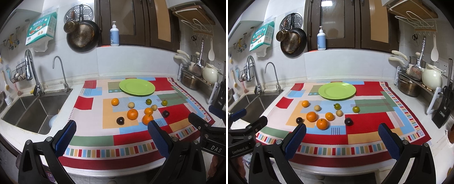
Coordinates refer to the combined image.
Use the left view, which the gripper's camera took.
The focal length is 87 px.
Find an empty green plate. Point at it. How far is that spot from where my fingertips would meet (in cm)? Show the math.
Where the fingertips would meet: at (111, 118), depth ≈ 13.1 cm
Empty green plate: at (137, 86), depth ≈ 52.0 cm
Ahead = object depth - fingertip depth = 52.0 - 13.1 = 38.9 cm
Right of the fingertips ≈ 15.6 cm
Down from the fingertips ≈ -9.1 cm
Total distance = √(ahead² + right² + down²) = √(38.9² + 15.6² + (-9.1)²) = 42.9 cm
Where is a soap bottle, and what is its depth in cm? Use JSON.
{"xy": [114, 34], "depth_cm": 46.6}
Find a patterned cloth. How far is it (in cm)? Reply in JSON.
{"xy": [90, 132], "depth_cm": 26.6}
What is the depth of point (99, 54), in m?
0.529
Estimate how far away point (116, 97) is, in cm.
44.0
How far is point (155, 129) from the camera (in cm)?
8.4
